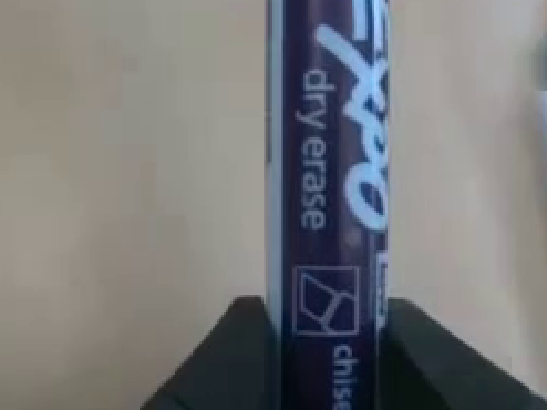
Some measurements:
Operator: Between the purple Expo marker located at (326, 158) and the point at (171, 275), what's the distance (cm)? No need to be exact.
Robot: 5 cm
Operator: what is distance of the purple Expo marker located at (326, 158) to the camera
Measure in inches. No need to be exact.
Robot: 4 in
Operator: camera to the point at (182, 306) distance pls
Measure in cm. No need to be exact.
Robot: 13 cm
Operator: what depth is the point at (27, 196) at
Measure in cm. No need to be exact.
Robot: 12 cm
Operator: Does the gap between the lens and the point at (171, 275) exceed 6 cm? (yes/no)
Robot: yes
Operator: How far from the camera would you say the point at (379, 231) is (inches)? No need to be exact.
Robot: 4 in
